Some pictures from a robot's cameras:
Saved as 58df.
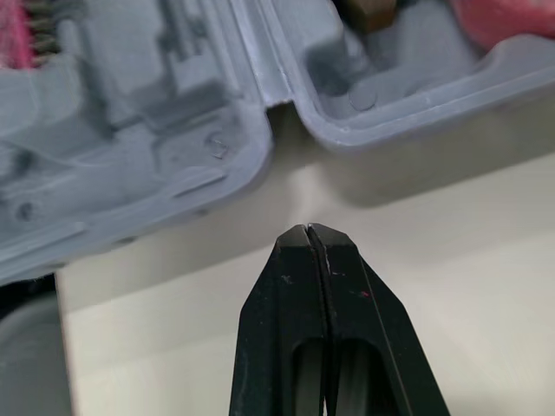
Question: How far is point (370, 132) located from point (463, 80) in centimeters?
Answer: About 2.6 centimetres.

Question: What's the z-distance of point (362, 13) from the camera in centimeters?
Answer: Maybe 9.8 centimetres.

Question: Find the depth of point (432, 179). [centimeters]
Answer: About 9.5 centimetres.

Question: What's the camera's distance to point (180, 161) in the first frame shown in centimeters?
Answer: Looks like 10.2 centimetres.

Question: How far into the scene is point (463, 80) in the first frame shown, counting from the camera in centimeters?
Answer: Estimated at 8.4 centimetres.

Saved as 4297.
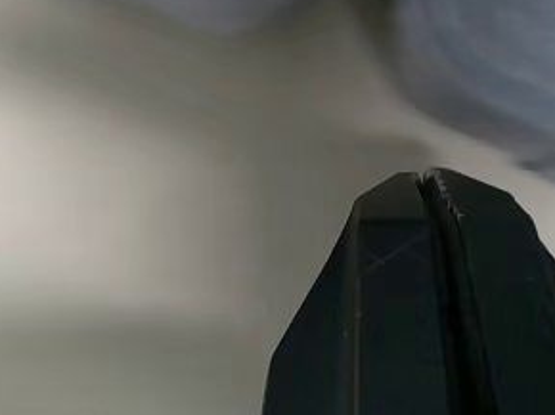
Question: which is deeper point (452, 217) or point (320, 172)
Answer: Point (320, 172) is further away.

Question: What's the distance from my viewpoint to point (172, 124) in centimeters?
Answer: The camera is 10.3 centimetres from point (172, 124).

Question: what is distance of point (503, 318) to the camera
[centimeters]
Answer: Looks like 6.4 centimetres.

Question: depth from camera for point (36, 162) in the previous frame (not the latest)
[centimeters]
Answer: It's 11.1 centimetres away.

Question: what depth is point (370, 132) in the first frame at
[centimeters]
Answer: 8.6 centimetres.

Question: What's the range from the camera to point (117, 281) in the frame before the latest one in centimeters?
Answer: Looks like 10.7 centimetres.

